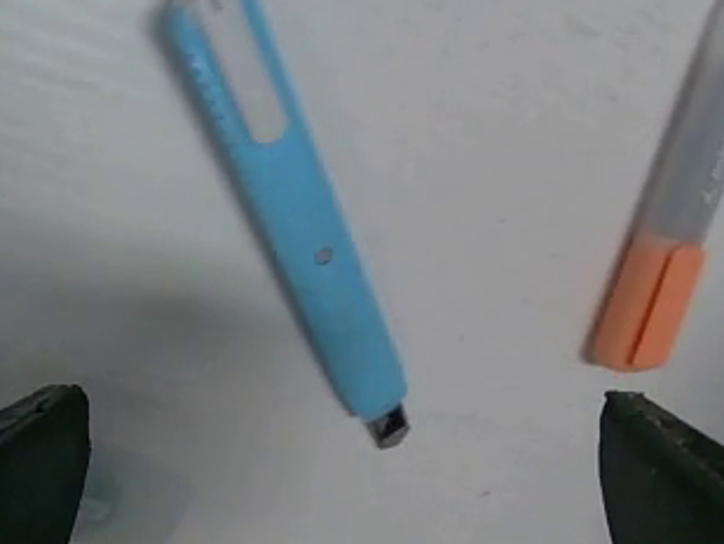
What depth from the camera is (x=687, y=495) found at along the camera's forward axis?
10.5cm

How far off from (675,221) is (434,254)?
0.265ft

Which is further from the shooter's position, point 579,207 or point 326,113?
point 579,207

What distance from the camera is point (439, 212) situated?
242 millimetres

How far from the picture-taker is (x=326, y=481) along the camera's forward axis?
0.260 metres

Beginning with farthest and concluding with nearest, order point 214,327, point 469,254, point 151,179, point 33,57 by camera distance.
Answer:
1. point 469,254
2. point 214,327
3. point 151,179
4. point 33,57

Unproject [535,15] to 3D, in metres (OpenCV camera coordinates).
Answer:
(0.044, -0.065, 0.234)

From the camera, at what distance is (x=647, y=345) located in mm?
284

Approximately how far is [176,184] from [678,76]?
6.06 inches

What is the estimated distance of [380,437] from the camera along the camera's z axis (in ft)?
0.856

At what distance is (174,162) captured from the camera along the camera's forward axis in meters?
0.200

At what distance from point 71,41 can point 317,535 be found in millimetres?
155

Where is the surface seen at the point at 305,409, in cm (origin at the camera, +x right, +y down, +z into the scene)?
(-1.5, 3.7, 24.5)

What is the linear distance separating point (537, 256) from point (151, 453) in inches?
4.79

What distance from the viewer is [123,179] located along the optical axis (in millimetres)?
196

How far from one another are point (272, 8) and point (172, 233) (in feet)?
0.176

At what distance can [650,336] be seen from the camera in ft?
0.927

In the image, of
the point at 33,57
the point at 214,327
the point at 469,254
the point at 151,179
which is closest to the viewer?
the point at 33,57

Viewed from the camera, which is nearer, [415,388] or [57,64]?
[57,64]

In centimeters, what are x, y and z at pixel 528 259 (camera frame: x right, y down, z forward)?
(4.8, -0.4, 26.6)

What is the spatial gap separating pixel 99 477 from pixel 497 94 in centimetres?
13.7

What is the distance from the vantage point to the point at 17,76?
17.7 cm

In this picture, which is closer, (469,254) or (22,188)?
(22,188)
